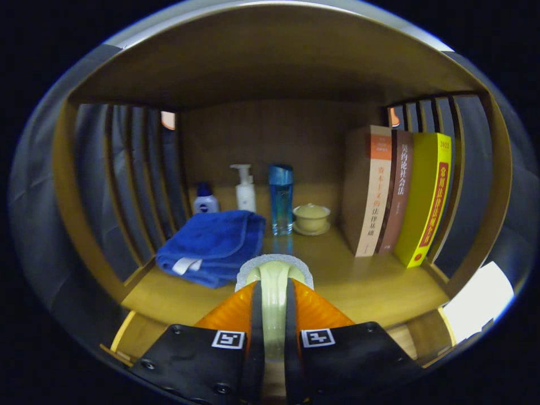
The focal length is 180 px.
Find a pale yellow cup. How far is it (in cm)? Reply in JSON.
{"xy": [310, 214], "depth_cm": 41.2}
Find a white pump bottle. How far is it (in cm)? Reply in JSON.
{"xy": [245, 187], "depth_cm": 44.0}
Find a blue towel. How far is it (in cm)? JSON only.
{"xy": [220, 237], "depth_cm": 30.3}
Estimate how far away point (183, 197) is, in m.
0.476
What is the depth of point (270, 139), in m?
0.429
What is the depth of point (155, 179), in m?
0.347
